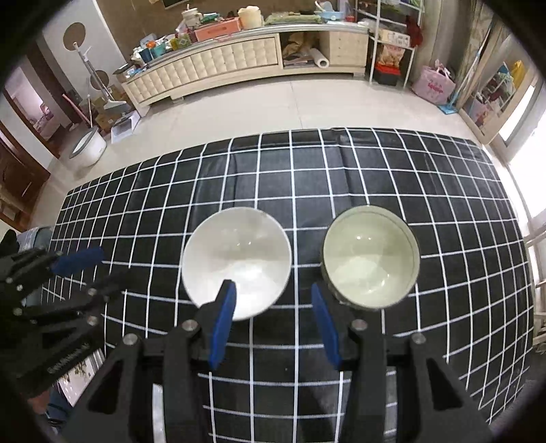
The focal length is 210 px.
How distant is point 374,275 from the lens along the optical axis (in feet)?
0.729

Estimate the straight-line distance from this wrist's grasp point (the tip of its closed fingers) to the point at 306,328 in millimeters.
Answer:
119

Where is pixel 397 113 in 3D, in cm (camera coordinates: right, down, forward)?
(74.8, -71.1, 94.9)

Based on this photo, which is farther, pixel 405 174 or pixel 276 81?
pixel 276 81

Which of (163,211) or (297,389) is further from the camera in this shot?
(163,211)

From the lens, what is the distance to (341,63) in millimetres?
1036

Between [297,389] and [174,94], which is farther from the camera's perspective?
[174,94]

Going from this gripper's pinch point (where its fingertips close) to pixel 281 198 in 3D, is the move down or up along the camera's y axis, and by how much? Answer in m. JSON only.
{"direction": "up", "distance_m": 0.081}

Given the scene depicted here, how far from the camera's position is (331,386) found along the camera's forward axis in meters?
0.183

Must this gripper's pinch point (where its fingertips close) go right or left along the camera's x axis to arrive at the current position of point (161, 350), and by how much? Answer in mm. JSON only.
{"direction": "left", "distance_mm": 46}

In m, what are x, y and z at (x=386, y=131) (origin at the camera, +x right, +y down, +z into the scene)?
(0.211, -0.186, 0.316)

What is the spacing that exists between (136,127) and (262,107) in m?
1.010

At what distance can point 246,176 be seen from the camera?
30.6cm

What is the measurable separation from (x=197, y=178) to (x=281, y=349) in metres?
0.280

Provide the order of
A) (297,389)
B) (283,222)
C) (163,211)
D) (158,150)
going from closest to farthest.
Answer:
(297,389) < (283,222) < (163,211) < (158,150)

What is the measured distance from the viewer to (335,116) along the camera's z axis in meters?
0.965

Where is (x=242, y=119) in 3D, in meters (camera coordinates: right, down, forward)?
(-0.174, -0.612, 1.024)

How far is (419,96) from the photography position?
3.289 feet

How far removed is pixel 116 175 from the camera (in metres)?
0.366

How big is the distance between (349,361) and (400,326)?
0.643ft

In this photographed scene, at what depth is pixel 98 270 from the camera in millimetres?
278

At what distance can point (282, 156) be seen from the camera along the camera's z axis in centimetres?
31.3

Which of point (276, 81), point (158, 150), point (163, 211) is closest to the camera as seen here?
point (163, 211)

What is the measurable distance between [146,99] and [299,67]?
3.779 ft

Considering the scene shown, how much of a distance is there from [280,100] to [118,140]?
1279mm

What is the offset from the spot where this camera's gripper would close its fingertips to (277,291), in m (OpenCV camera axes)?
(0.002, 0.017, 0.052)

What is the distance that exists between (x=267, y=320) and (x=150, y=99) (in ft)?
5.611
